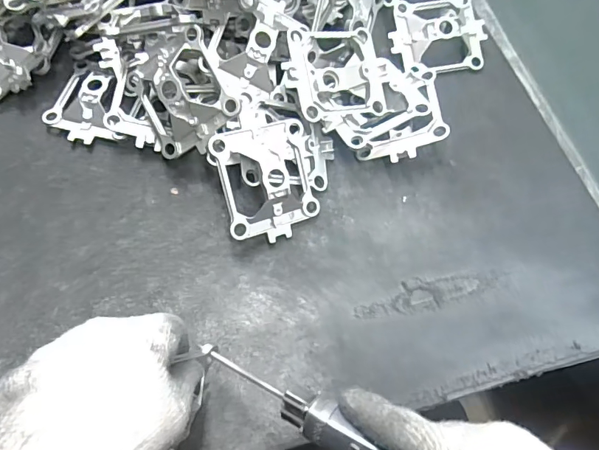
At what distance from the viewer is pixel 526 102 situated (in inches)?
20.78

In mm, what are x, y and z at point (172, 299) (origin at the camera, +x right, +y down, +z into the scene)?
(-122, 72, 423)

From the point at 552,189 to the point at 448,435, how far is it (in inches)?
13.21

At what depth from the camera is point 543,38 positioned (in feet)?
1.948

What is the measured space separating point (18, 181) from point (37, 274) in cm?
11.0

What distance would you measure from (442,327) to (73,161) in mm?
420

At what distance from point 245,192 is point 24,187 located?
0.233 m

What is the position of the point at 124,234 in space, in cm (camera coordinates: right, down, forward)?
(-17.9, 0.9, 45.0)

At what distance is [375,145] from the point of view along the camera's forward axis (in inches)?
18.96

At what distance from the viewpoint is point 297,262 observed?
0.443 metres

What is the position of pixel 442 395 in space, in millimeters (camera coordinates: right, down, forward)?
(128, 152, 395)

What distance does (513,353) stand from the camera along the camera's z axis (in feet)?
1.350

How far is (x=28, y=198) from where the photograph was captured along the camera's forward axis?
462mm

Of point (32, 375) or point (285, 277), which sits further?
point (285, 277)

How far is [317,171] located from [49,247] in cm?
28.4

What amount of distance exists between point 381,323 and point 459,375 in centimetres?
8.2

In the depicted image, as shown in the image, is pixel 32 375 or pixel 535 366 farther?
pixel 535 366

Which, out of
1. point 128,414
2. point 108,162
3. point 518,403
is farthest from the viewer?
point 518,403

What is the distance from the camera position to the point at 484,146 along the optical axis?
50.6 centimetres

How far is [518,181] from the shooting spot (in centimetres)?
48.8

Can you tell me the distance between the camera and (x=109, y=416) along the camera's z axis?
9.37 inches

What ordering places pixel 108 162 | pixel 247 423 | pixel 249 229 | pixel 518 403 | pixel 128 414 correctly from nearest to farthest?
pixel 128 414 → pixel 247 423 → pixel 249 229 → pixel 108 162 → pixel 518 403
